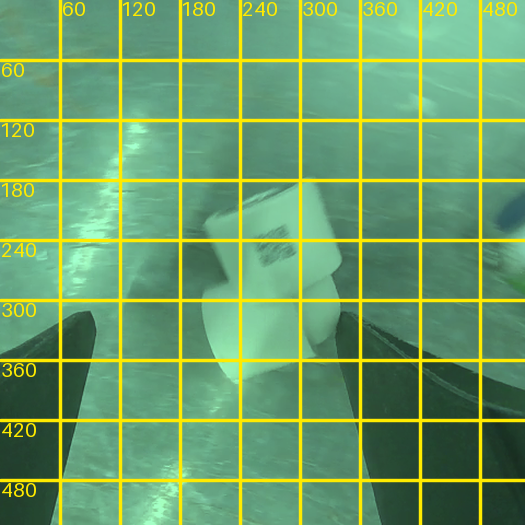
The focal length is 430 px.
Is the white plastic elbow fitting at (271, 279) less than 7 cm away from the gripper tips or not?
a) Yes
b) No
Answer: a
